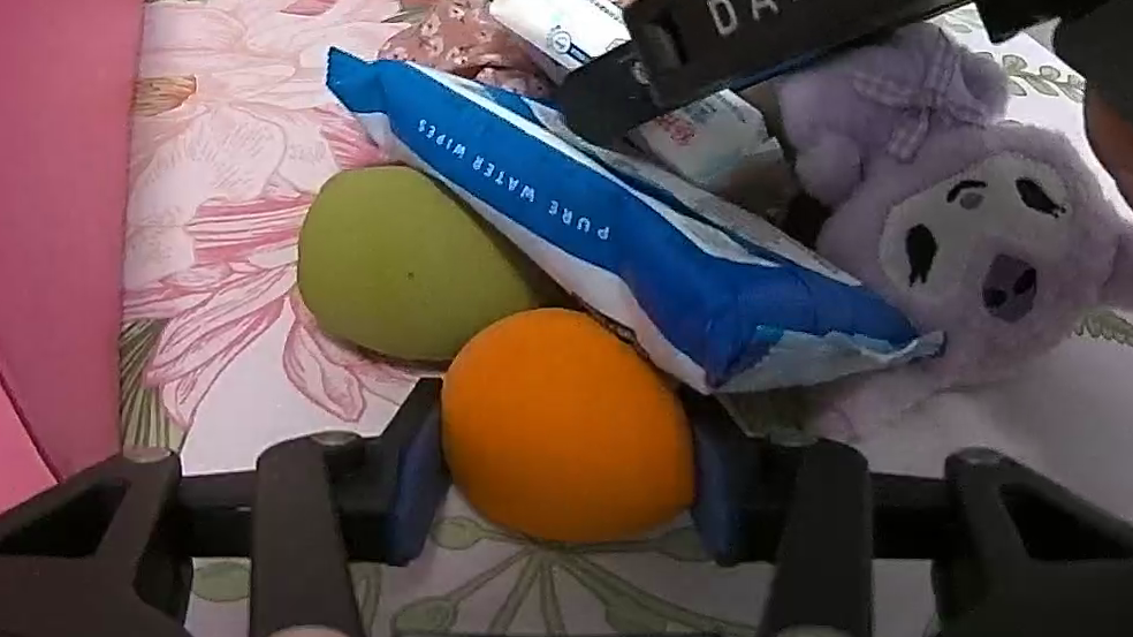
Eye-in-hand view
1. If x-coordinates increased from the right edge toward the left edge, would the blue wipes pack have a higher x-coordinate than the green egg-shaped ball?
no
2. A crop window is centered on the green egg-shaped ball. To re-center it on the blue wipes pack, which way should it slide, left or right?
right
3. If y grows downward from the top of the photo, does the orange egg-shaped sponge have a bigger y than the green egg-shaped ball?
yes
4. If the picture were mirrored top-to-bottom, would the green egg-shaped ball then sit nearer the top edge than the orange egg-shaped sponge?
no
